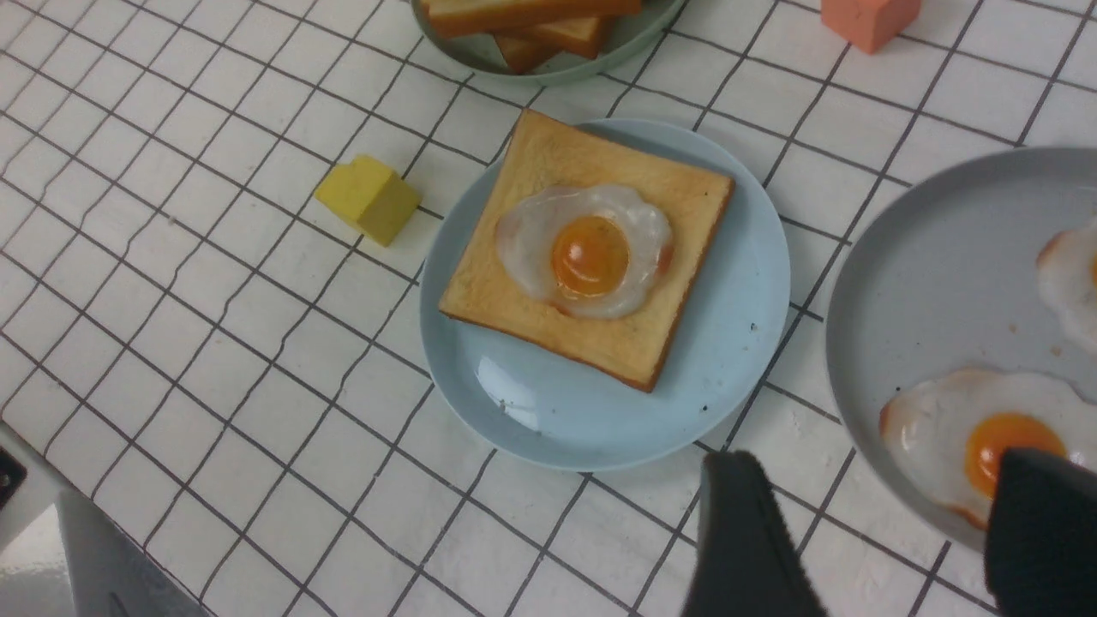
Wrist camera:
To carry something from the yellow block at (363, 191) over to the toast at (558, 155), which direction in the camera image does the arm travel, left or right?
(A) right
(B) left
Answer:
A
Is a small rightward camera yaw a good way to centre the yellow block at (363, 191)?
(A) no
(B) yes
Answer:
A
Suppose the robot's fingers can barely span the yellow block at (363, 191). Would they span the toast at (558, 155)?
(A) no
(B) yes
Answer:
A
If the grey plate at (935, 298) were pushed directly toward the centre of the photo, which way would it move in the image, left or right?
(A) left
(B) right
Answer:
A
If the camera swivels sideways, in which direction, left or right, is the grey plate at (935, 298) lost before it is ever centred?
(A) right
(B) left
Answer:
B
